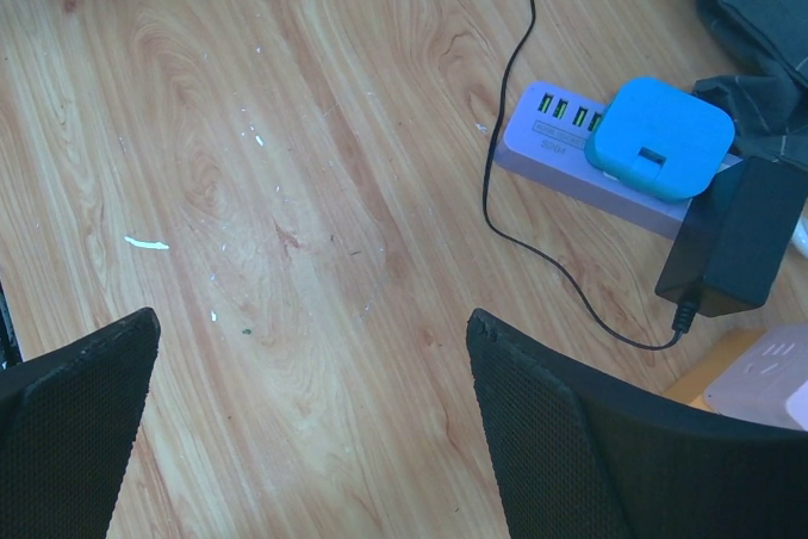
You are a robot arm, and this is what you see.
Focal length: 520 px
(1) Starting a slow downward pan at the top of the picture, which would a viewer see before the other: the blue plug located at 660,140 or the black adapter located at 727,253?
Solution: the blue plug
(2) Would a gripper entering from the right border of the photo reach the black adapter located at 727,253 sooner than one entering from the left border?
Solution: yes
